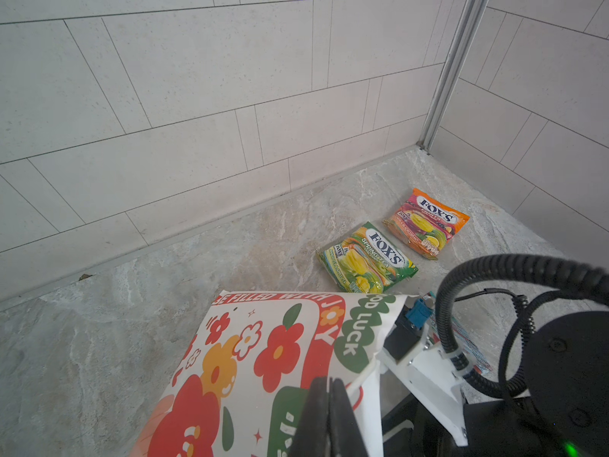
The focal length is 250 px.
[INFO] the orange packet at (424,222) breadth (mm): 117
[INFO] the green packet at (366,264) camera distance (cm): 46.1
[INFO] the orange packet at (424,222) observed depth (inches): 20.7
